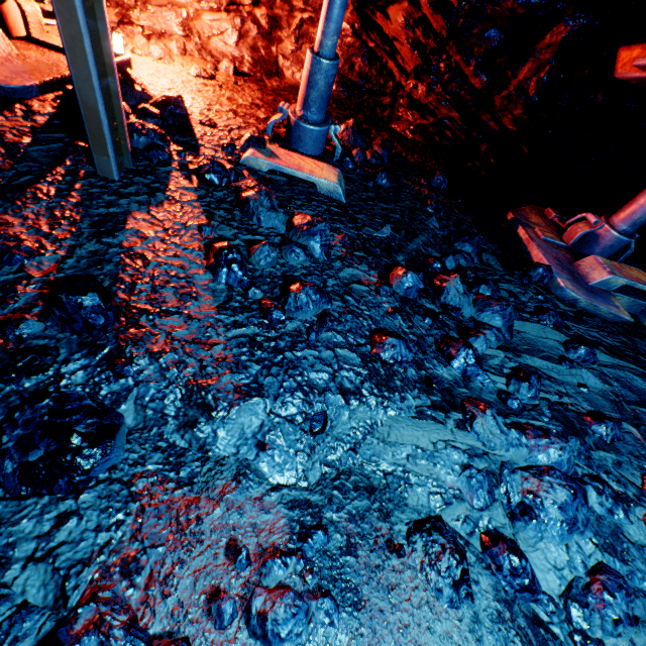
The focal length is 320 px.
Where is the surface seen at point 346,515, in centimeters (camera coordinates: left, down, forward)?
(-9, 73, 122)

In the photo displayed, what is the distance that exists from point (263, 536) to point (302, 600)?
0.21m

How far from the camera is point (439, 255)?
278cm

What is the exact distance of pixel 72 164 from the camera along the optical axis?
6.19 feet

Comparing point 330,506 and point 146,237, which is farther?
point 146,237

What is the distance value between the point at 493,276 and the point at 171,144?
9.13 ft

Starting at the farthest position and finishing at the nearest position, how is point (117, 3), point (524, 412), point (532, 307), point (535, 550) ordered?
point (117, 3) > point (532, 307) > point (524, 412) > point (535, 550)

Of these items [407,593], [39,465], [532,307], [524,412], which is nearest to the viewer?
[39,465]

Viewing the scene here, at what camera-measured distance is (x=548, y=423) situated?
1.87 meters

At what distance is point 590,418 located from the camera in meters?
1.99

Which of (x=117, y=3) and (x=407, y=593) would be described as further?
(x=117, y=3)

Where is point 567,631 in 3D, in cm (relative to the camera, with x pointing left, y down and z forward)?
(-94, 119, 124)

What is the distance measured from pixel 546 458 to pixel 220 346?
1.71 m

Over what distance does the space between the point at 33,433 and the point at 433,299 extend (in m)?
2.21

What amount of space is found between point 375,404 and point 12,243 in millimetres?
1771

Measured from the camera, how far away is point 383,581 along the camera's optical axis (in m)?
1.11

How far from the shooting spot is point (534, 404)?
77.3 inches

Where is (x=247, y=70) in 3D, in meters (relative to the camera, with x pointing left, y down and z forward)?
(0.99, -3.33, 4.25)

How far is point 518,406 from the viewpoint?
185cm

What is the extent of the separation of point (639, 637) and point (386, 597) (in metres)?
1.12

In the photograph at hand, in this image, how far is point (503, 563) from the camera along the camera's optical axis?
1.27 metres

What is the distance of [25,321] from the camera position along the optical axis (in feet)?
3.91

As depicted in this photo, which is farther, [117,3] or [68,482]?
[117,3]
